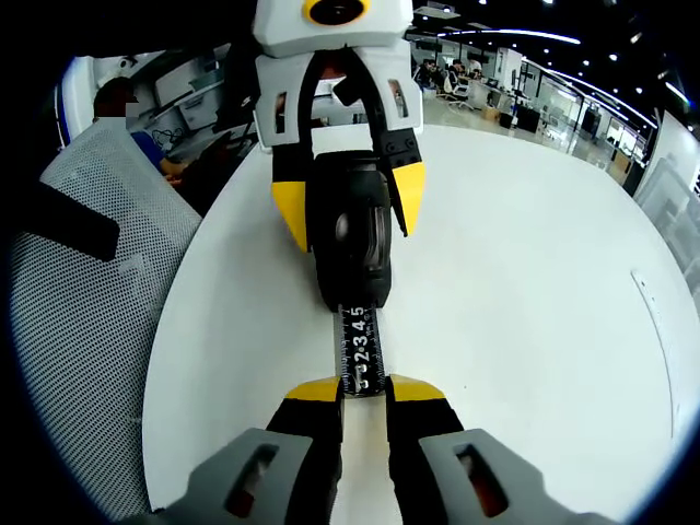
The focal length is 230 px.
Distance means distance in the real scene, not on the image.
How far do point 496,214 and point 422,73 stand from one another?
5.201 m

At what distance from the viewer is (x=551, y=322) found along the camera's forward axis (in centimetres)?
13.7

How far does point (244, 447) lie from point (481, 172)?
1.220 ft

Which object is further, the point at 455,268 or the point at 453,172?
the point at 453,172

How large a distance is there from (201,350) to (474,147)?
0.487m

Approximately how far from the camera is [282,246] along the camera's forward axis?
0.649 ft

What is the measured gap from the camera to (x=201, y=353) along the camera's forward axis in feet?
0.440

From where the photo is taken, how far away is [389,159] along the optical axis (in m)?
0.124

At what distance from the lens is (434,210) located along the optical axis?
0.223 m

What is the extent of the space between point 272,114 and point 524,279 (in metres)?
0.225

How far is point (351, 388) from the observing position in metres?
0.110

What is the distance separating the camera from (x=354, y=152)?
0.123m

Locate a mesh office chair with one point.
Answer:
(77,275)

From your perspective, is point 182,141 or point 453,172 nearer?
point 453,172

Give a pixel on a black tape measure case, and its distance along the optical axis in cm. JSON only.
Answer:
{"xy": [350, 234], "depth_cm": 11.6}

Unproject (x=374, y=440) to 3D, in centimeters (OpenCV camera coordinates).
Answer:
(0.9, 9.5, 10.3)

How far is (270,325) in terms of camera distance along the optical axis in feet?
0.492

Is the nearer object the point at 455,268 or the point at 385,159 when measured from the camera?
the point at 385,159

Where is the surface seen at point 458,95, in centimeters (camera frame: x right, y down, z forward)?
(199.7, -345.1, 335.2)
